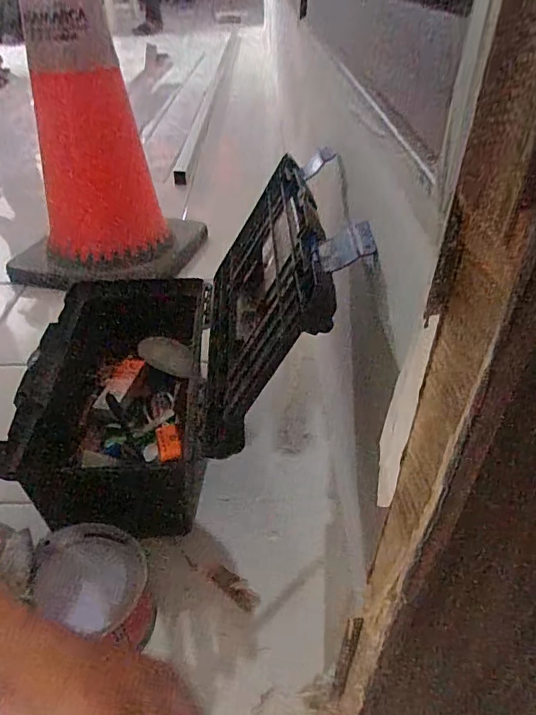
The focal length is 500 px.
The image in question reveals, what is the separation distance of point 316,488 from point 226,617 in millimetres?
208

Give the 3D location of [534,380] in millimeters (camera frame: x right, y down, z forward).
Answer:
(182, 18, 349)

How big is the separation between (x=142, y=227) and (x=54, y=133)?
0.232 metres

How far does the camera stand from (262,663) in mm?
450

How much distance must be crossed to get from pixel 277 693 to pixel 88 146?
100.6 centimetres

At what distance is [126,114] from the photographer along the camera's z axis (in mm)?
980

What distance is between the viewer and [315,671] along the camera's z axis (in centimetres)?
43.9

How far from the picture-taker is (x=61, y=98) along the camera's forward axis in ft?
3.241

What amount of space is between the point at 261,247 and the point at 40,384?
31.7 cm

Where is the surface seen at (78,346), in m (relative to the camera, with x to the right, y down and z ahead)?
(-0.254, -0.011, 0.669)

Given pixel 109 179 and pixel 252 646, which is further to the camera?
pixel 109 179

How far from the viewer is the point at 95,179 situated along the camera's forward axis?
1.080 metres

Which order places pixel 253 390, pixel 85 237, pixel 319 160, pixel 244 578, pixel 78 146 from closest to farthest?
pixel 253 390
pixel 244 578
pixel 319 160
pixel 78 146
pixel 85 237

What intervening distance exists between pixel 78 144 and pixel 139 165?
0.409 feet

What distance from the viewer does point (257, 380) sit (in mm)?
454

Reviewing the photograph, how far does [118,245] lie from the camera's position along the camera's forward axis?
1.148m

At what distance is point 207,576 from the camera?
1.713 ft

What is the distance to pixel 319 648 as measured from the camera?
0.454 m

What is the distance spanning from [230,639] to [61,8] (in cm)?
95.5

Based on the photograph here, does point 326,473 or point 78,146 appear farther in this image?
point 78,146

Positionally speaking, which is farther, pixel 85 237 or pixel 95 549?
pixel 85 237

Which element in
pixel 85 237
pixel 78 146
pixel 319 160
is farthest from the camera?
pixel 85 237

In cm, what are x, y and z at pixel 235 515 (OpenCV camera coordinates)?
(-4.1, 19.7, 59.5)
